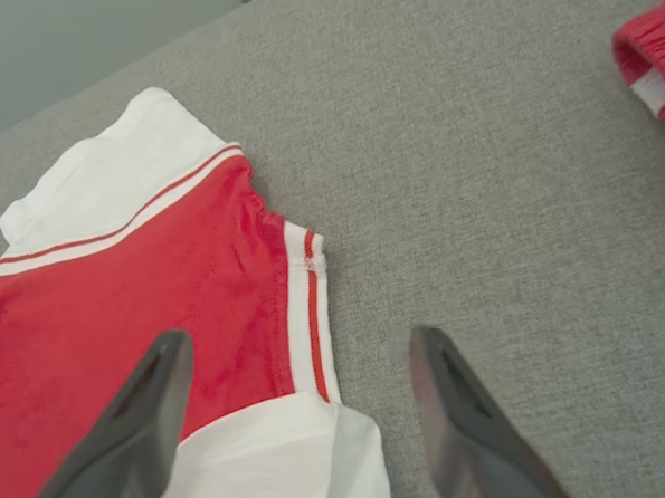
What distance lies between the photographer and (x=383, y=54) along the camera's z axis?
0.286 m

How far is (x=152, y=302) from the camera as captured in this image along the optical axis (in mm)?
242

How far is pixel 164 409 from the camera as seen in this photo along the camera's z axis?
0.084 meters

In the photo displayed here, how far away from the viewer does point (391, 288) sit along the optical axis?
0.213m

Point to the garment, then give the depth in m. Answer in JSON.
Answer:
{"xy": [102, 347], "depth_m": 0.241}

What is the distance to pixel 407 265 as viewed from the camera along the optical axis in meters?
0.216

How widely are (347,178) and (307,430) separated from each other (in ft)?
0.383

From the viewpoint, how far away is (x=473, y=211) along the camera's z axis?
0.717 ft

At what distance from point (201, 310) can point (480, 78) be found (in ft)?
0.517

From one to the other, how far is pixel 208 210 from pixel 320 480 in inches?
5.26

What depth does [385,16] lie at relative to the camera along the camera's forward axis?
0.305 metres

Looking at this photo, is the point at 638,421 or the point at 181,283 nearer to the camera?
the point at 638,421

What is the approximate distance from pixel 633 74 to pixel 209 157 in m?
0.178

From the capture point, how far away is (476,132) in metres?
0.238

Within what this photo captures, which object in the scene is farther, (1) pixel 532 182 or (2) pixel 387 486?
(1) pixel 532 182

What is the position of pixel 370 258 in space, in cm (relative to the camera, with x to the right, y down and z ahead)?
(1.5, 0.4, 22.4)

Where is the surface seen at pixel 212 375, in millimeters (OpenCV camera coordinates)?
(-48, 51, 212)

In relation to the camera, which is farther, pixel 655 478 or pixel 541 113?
pixel 541 113
